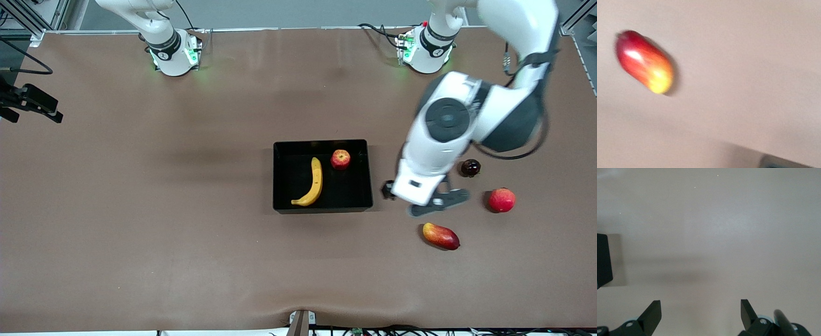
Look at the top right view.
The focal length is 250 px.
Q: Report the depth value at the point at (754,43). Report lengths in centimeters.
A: The point at (754,43) has a depth from the camera of 44.1 centimeters.
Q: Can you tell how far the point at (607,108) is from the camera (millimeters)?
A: Measured from the camera, the point at (607,108) is 474 millimeters away.
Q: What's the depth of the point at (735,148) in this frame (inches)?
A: Measured from the camera, the point at (735,148) is 17.2 inches away.
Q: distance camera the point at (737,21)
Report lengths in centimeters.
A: The estimated depth of the point at (737,21) from the camera is 44.6 centimeters.
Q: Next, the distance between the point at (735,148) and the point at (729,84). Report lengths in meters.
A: The 3D distance between the point at (735,148) and the point at (729,84) comes to 0.113 meters.
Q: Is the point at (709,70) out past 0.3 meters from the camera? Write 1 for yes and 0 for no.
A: 1
